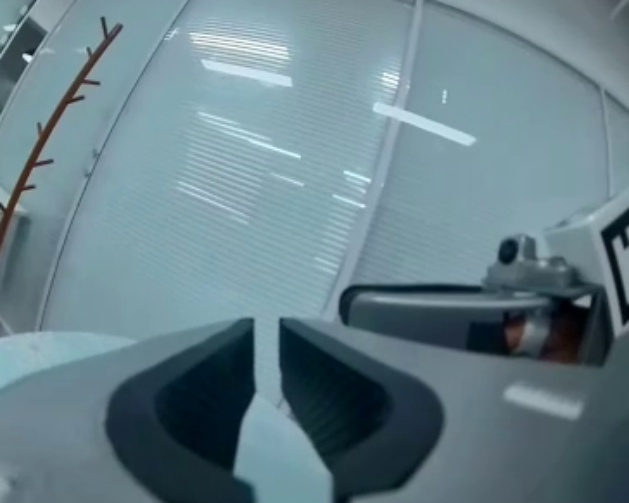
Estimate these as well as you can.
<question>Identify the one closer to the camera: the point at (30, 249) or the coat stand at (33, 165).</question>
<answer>I'd say the coat stand at (33, 165).</answer>
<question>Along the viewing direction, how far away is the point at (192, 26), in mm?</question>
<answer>797mm or so.</answer>
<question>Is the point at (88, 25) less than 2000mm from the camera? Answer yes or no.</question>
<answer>yes</answer>
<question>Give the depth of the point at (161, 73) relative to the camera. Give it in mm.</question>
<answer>Estimated at 798mm.</answer>
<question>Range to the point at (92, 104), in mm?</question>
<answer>Close to 779mm.</answer>
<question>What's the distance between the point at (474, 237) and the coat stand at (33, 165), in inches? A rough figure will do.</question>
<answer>Straight line: 63in.</answer>
